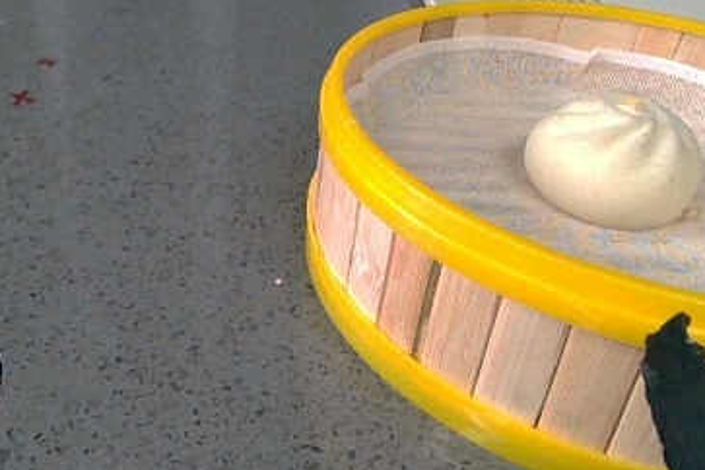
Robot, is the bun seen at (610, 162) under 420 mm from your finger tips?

Yes.

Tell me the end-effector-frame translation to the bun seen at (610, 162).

Right by 115 mm, down by 52 mm, forward by 154 mm.

